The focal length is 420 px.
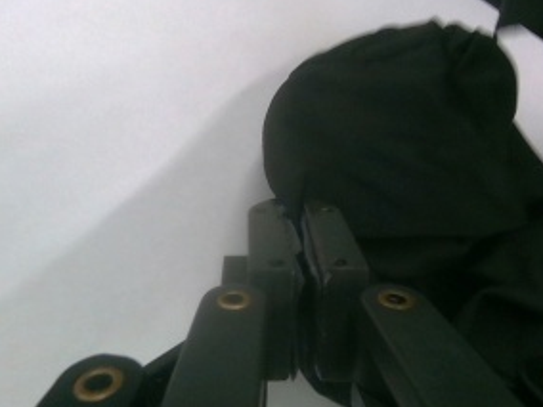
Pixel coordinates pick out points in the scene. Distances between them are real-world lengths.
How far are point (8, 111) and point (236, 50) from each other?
0.13 meters

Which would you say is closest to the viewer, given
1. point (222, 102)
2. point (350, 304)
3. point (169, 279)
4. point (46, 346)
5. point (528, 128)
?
point (350, 304)

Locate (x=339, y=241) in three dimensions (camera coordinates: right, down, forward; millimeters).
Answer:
(14, 8, 90)

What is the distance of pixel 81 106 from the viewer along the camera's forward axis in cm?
18.5

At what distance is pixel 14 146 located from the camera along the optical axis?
16.3 centimetres

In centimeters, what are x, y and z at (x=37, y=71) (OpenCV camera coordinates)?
(-10.9, -6.1, 18.7)

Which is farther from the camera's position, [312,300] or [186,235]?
[186,235]

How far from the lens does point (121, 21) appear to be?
0.23m

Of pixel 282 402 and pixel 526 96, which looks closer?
pixel 282 402

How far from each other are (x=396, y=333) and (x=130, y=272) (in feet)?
0.38

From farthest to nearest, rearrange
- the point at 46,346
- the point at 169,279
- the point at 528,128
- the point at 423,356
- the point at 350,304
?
the point at 528,128, the point at 169,279, the point at 46,346, the point at 350,304, the point at 423,356

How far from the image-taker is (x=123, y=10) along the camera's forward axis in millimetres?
230

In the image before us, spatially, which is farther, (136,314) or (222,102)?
(222,102)

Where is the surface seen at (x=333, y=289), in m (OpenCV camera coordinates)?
(0.012, 0.016, 0.079)

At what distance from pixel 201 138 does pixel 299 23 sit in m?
0.13

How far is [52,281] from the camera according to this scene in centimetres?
14.1

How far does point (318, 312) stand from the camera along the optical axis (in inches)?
3.19

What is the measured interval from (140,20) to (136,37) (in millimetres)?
16

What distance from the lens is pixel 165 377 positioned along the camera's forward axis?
64mm

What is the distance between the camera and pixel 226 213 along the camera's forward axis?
181mm

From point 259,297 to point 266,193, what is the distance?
4.85 inches

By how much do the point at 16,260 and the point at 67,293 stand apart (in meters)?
0.02

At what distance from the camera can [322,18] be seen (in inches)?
11.72
